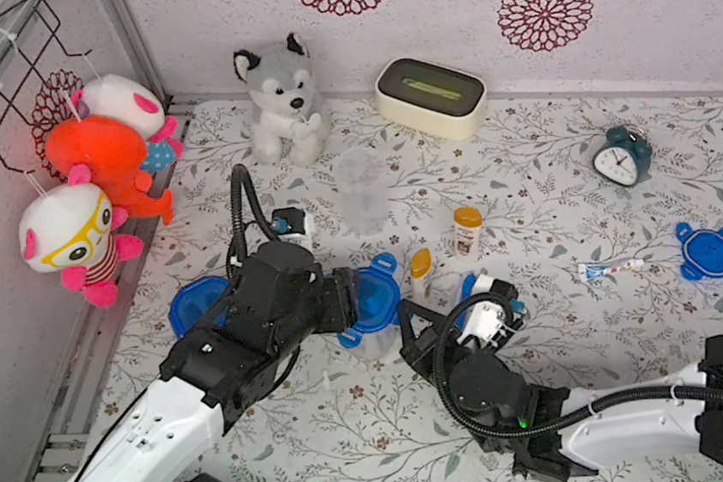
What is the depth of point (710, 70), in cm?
125.3
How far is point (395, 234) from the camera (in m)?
1.046
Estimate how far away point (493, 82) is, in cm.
126.1
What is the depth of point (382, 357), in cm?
90.8
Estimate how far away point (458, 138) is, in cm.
116.7
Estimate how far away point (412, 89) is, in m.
1.178
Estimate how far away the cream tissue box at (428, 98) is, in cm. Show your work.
Opposite edges: (373, 84), (484, 112)
True size ≈ 21.4 cm
Size in the image = √((484 − 373)² + (112 − 84)²) = 114 px
Focal length ≈ 640 px
Distance from the camera = focal length × true size ÷ size in the image = 640 × 21.4 ÷ 114 = 120.1 cm
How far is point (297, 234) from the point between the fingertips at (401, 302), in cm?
17.1
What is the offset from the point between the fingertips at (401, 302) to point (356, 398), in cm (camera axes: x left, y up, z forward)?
6.5, -14.7, 7.1
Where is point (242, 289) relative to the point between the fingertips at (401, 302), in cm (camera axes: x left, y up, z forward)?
13.8, 5.8, -20.3
